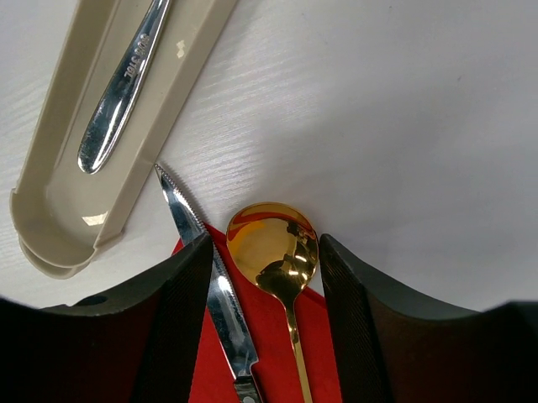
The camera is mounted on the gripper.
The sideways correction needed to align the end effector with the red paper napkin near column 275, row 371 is 0.6 cm to the right.
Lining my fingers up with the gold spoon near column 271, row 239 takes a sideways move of 0.4 cm to the right.
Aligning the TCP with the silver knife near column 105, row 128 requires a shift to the left.
